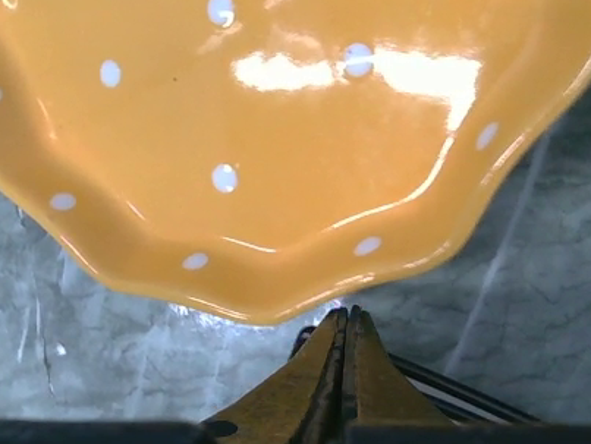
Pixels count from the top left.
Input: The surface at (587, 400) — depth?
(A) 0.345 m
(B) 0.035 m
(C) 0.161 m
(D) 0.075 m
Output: C
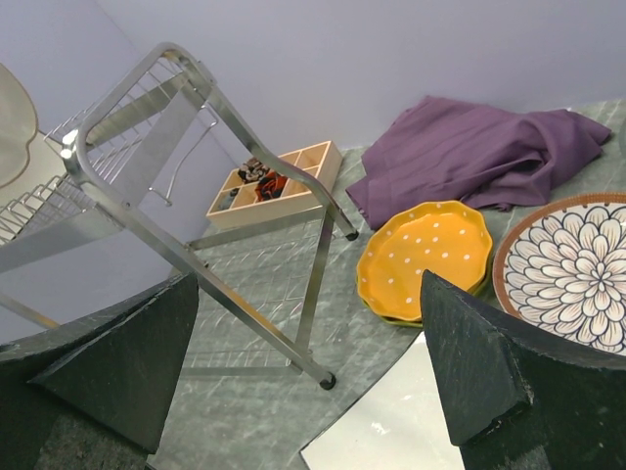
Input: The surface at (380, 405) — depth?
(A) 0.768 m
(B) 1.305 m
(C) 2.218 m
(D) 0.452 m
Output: D
